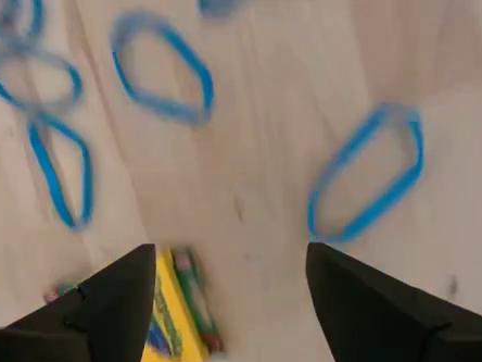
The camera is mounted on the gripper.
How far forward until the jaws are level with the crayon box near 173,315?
0.08m
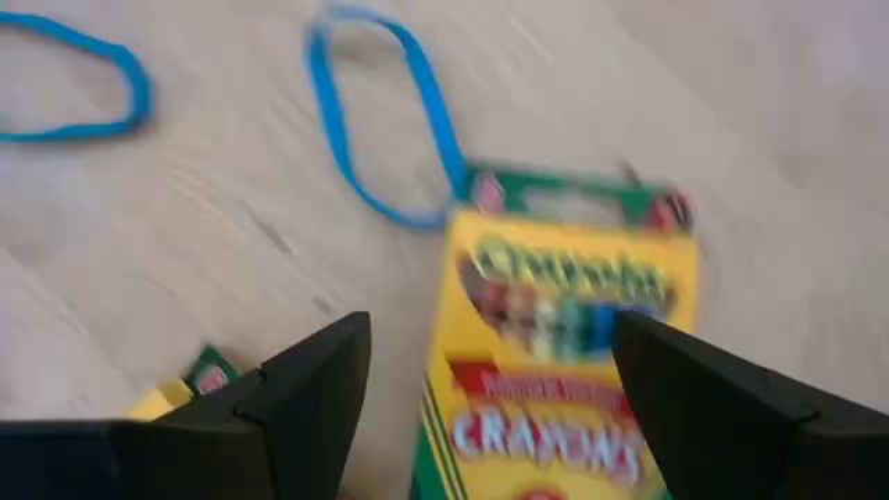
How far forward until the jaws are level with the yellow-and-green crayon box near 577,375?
0.01m
